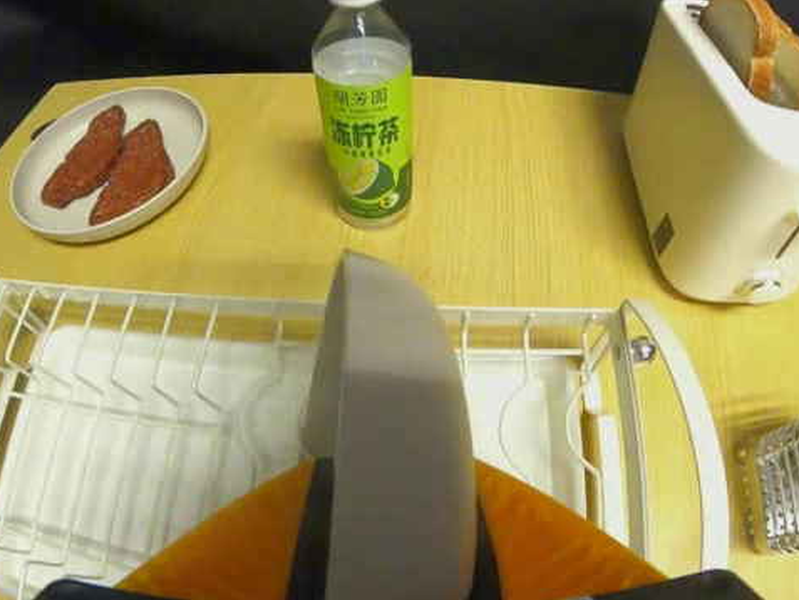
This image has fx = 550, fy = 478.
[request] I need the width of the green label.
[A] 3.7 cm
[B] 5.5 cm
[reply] B
